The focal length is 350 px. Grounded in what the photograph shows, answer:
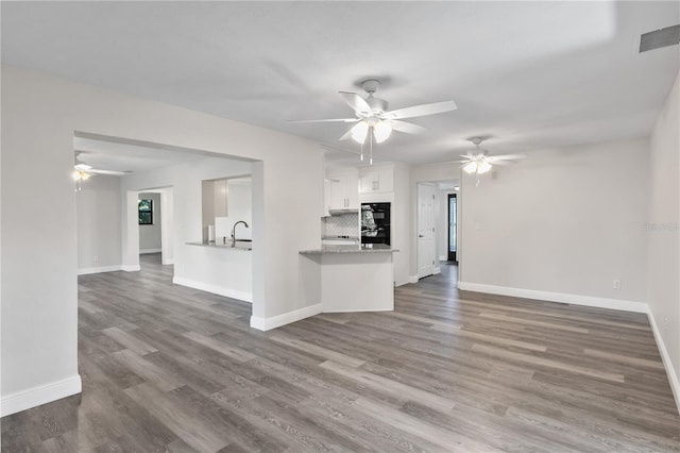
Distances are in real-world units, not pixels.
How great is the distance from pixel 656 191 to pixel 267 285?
4532 mm

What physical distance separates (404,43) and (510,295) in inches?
198

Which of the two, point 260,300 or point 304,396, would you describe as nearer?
point 304,396

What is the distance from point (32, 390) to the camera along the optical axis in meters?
2.51

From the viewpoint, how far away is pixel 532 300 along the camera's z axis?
557 cm

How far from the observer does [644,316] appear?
15.2 feet

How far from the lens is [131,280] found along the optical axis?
24.2 feet

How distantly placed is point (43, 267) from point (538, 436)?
3612mm

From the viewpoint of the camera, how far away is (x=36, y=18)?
1872mm

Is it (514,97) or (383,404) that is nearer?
(383,404)

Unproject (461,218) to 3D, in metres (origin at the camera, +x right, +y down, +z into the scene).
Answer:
(2.27, -0.15, 6.47)

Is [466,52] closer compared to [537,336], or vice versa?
[466,52]

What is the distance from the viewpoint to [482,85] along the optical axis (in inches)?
112

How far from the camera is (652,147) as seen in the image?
434 centimetres

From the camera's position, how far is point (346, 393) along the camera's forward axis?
2.70 m

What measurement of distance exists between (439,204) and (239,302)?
6.59m

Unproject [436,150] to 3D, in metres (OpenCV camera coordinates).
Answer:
(1.53, -1.21, 5.51)

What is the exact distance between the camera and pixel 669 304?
2.93m

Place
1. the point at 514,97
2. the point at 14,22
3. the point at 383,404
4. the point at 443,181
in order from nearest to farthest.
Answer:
the point at 14,22
the point at 383,404
the point at 514,97
the point at 443,181

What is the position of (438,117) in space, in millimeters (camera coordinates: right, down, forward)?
(1055, -1169, 3715)

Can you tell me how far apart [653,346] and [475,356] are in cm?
197

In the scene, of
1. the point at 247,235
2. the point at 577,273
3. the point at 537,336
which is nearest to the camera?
the point at 537,336

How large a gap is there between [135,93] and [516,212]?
219 inches
